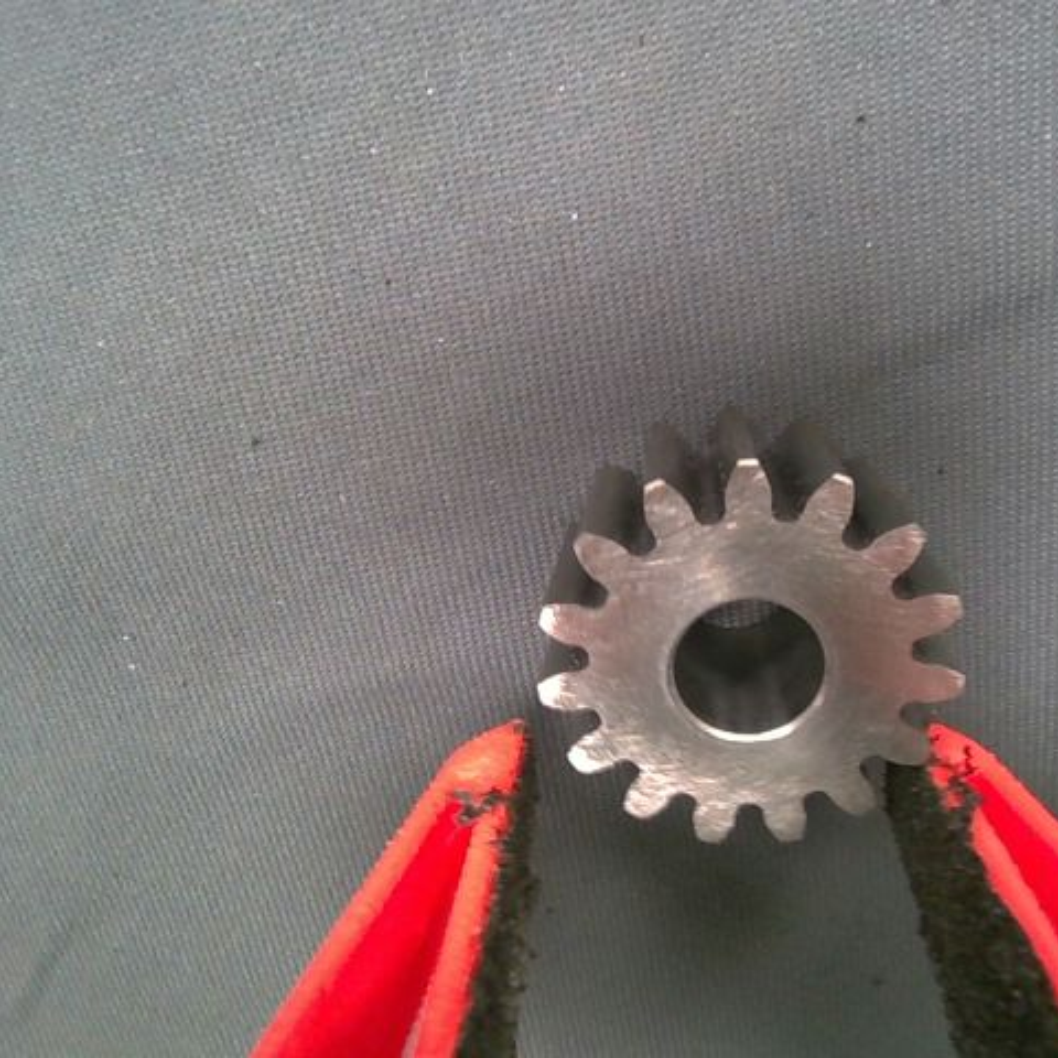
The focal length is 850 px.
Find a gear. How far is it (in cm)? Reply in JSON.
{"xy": [741, 640], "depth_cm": 9.5}
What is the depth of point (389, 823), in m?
0.12
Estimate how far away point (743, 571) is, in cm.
7.7
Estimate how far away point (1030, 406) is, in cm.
9.6
